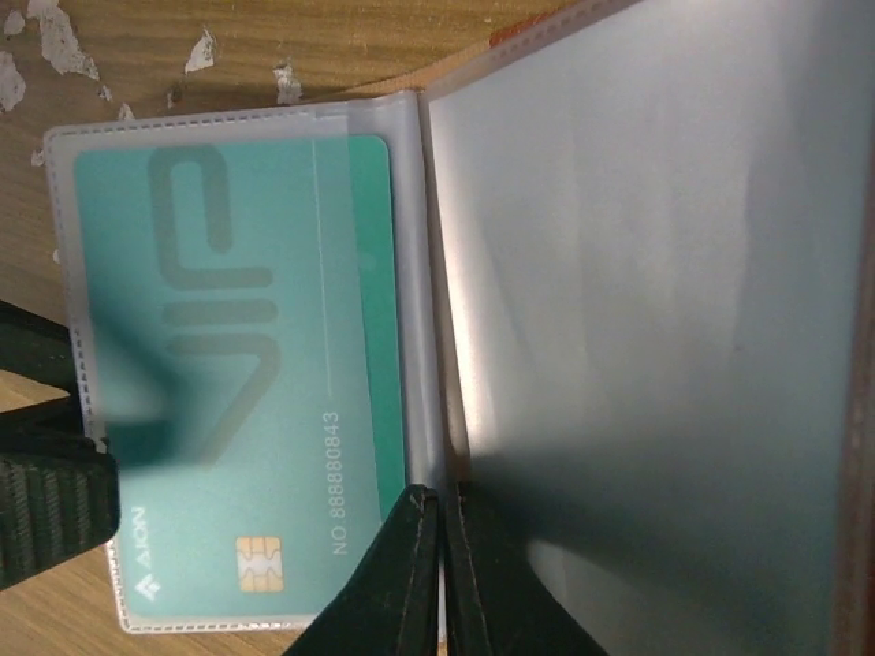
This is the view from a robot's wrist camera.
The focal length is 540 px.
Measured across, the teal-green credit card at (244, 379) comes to 2.2 in.
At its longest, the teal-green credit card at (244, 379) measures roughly 3.4 in.
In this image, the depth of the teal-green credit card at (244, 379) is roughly 3.7 in.
